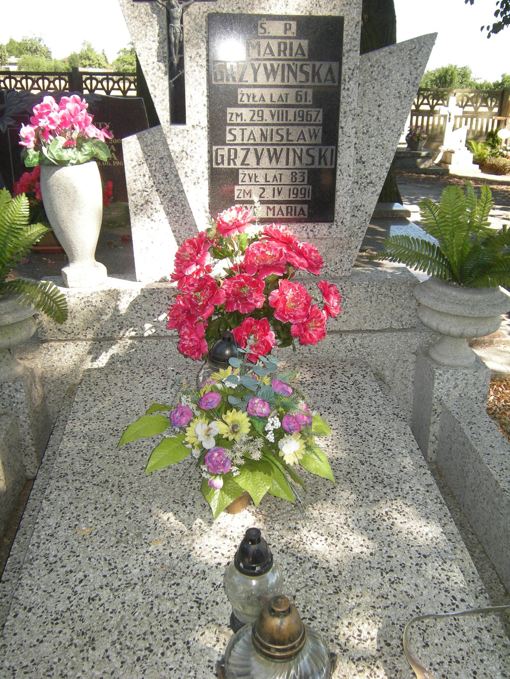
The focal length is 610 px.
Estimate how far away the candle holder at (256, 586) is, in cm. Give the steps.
Edges: (255, 527), (234, 631)
Physical size ≈ 19.9 cm
Apparent size = √((255 − 234)² + (631 − 527)²) = 106 px
Depth = focal length × physical size ÷ apparent size = 610 × 19.9 ÷ 106 = 114.5 cm
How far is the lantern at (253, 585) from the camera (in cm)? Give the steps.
Edges: (254, 527), (234, 631)
Physical size ≈ 19.8 cm
Apparent size = √((254 − 234)² + (631 − 527)²) = 106 px
Depth = focal length × physical size ÷ apparent size = 610 × 19.8 ÷ 106 = 113.9 cm
